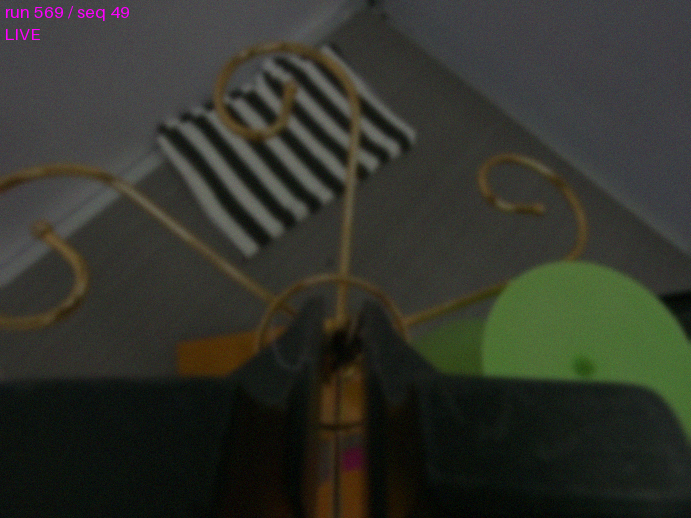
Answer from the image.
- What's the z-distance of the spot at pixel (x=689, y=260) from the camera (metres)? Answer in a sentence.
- The scene depth at the spot at pixel (x=689, y=260) is 0.600 m.
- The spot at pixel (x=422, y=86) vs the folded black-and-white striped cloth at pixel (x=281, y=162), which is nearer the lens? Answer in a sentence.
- Between the spot at pixel (x=422, y=86) and the folded black-and-white striped cloth at pixel (x=281, y=162), the one that comes first in depth is the folded black-and-white striped cloth at pixel (x=281, y=162).
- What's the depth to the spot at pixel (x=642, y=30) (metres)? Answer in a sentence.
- From the lens, the spot at pixel (x=642, y=30) is about 0.505 m away.
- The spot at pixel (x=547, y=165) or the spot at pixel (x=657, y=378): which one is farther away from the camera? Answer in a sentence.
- When the spot at pixel (x=547, y=165) and the spot at pixel (x=657, y=378) are compared by camera distance, the farther is the spot at pixel (x=547, y=165).
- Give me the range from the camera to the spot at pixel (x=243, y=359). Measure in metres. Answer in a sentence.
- In this image, the depth of the spot at pixel (x=243, y=359) is roughly 0.432 m.
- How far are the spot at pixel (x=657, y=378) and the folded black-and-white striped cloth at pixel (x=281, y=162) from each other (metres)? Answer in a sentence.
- The spot at pixel (x=657, y=378) and the folded black-and-white striped cloth at pixel (x=281, y=162) are 0.458 m apart.
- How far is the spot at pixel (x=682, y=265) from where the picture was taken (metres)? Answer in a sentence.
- The camera's distance to the spot at pixel (x=682, y=265) comes out to 0.594 m.
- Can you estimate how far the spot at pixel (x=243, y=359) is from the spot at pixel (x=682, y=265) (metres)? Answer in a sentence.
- The real-world distance between the spot at pixel (x=682, y=265) and the spot at pixel (x=243, y=359) is approximately 0.613 m.
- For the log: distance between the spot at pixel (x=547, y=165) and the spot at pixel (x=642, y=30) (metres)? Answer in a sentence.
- A string stretched from the spot at pixel (x=547, y=165) to the spot at pixel (x=642, y=30) would measure 0.187 m.
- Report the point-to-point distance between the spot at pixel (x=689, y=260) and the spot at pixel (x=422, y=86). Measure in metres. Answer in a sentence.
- The spot at pixel (x=689, y=260) and the spot at pixel (x=422, y=86) sit about 0.461 m from each other.
